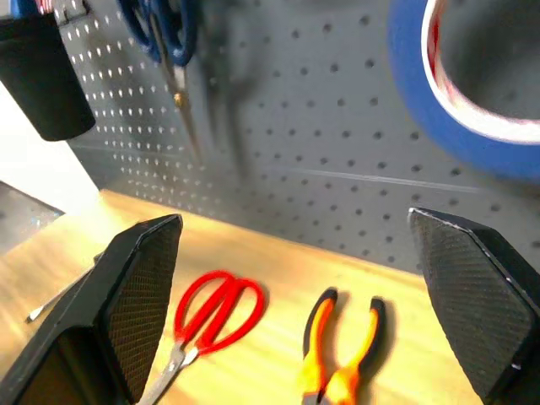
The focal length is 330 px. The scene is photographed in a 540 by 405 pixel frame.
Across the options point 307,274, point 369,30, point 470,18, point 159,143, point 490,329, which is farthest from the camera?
point 159,143

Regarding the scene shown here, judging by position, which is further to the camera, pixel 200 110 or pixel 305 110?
pixel 200 110

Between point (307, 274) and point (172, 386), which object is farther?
point (307, 274)

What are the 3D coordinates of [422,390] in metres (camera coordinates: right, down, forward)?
(0.102, 0.122, 0.215)

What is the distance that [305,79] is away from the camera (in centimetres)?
23.7

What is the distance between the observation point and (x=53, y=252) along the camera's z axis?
20.38 inches

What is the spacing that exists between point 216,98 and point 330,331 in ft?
0.74

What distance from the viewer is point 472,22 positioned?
6.20 inches

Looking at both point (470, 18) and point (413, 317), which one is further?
point (413, 317)

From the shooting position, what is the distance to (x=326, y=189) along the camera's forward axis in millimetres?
294

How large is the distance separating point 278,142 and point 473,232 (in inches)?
8.99

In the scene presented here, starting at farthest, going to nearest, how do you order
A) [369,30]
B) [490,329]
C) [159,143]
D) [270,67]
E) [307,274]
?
[159,143]
[307,274]
[270,67]
[369,30]
[490,329]

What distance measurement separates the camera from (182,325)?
0.32 metres

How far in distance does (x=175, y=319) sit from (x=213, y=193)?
0.16 metres

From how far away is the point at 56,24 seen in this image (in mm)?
316

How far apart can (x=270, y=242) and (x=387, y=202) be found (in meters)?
0.16

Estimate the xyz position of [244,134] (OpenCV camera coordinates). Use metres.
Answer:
(-0.020, -0.064, 0.313)

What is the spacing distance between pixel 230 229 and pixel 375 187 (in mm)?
218

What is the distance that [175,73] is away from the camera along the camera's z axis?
0.950ft

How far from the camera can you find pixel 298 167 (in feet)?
0.98

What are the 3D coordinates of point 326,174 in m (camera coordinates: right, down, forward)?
(0.052, -0.024, 0.282)

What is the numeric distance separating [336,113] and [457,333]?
187 mm

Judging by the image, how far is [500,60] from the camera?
160 mm
